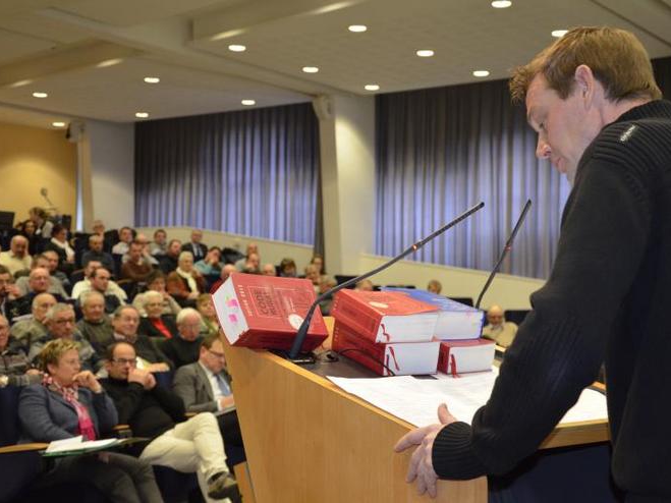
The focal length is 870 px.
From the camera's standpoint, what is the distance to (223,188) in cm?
1507

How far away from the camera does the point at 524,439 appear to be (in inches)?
44.3

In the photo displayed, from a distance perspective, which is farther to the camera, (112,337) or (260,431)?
(112,337)

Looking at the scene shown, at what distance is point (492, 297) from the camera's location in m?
11.2

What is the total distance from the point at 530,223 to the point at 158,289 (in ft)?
16.9

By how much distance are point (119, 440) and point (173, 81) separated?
317 inches

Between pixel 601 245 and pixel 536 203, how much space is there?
10.6 m

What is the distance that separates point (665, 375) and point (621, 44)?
0.48 m

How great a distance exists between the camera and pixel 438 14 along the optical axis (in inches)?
302

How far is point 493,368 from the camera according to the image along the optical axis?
185 cm

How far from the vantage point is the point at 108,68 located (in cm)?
1073

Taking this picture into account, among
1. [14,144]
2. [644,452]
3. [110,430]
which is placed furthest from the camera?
[14,144]

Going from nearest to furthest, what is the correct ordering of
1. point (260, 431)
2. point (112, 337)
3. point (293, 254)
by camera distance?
point (260, 431), point (112, 337), point (293, 254)

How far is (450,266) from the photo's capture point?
39.5ft

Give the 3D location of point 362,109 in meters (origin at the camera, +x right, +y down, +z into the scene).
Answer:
(0.39, -2.01, 12.25)

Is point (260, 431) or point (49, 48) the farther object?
point (49, 48)

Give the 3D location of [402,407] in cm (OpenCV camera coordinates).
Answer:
(11, 26, 144)

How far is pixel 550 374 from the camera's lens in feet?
3.52

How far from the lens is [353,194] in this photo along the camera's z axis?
12.4 metres

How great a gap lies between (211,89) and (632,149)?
11149 mm

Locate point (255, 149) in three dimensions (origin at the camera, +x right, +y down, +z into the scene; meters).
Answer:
(-1.35, -1.72, 14.57)

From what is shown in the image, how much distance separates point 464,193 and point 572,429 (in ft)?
35.2

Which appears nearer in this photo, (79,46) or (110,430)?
(110,430)
